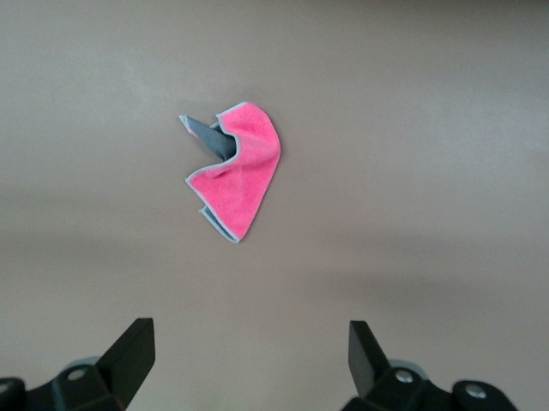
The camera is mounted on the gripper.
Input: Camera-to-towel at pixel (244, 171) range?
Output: Approximately 52.9 centimeters
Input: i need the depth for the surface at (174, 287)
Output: Approximately 58.1 centimeters
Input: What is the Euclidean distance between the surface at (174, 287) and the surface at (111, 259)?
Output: Approximately 11.9 centimeters
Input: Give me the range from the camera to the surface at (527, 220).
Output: Approximately 55.2 centimeters
